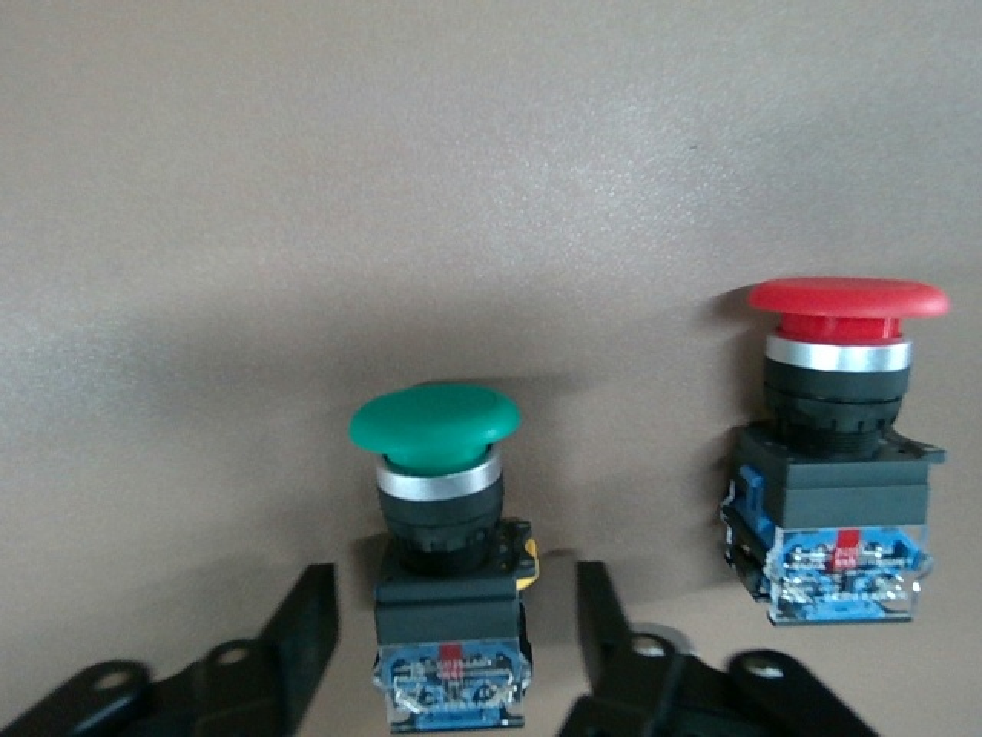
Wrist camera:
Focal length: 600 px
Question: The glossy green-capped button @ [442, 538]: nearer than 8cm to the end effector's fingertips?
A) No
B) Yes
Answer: B

